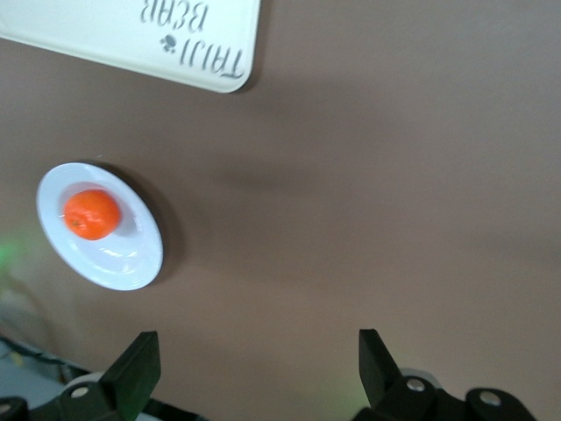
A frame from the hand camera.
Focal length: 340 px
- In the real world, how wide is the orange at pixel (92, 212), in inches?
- About 3.0 in
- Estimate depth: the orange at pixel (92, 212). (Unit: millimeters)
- About 481 mm
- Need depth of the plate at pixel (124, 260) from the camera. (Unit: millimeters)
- About 552 mm
